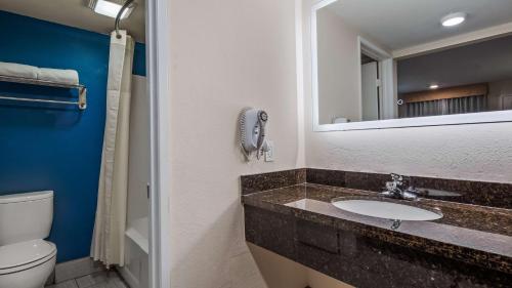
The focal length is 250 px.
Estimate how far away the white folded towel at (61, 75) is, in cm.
206.6
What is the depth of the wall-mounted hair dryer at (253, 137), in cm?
123.6
